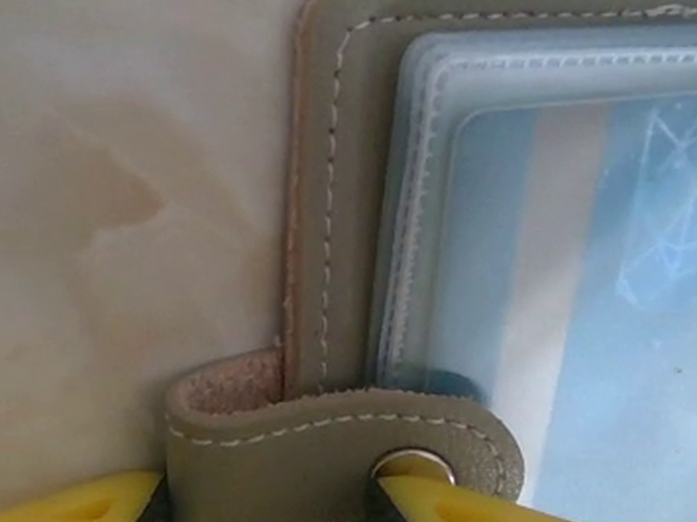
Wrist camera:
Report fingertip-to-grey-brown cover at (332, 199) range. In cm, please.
around 3.9 centimeters
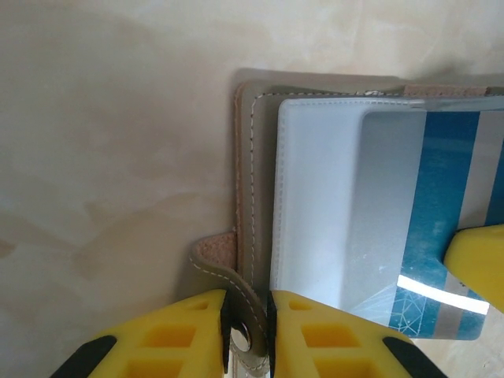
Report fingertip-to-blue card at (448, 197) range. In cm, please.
around 7.5 centimeters
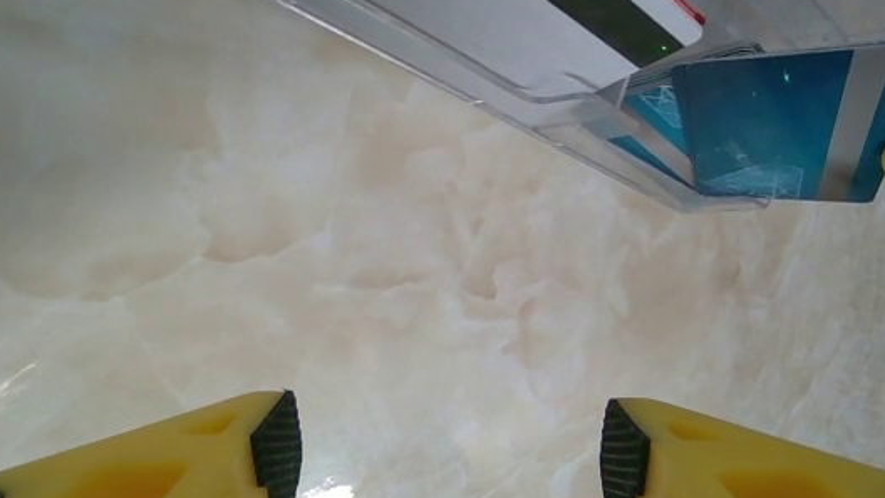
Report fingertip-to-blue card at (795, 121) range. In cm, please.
around 14.5 centimeters
